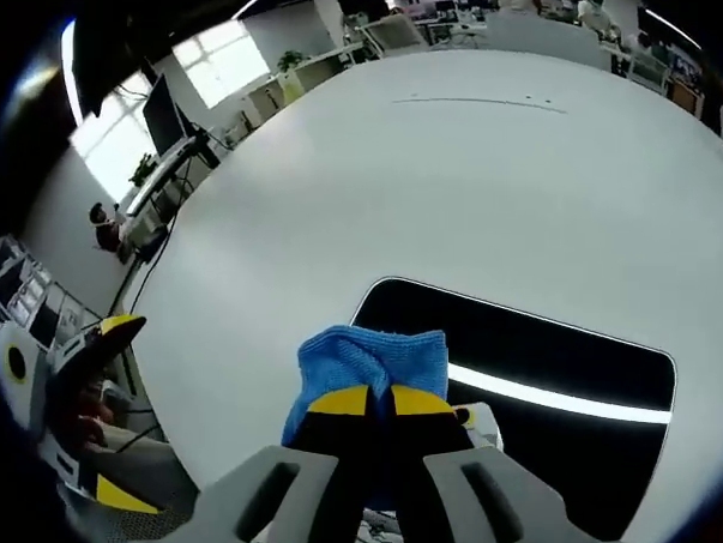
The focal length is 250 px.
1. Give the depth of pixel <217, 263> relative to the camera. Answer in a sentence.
Looking through the camera, pixel <217, 263> is about 275 millimeters away.
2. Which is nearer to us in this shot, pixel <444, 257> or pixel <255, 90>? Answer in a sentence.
Between pixel <255, 90> and pixel <444, 257>, the nearer to the camera turns out to be pixel <444, 257>.
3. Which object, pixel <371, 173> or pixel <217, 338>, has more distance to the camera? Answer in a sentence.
Of the two, pixel <371, 173> and pixel <217, 338>, the farther is pixel <371, 173>.
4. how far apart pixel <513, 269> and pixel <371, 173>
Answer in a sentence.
In the real scene, pixel <513, 269> and pixel <371, 173> are separated by 178 millimeters, point to point.
